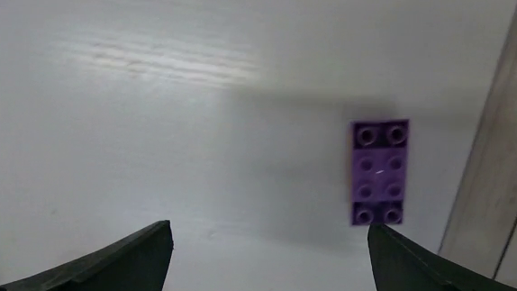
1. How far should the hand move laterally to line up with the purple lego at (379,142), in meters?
right 0.060m
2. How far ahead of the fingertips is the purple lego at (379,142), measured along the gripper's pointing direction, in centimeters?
6.5cm
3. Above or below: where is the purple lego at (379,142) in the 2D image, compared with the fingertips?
above
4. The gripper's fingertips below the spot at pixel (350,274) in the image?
no
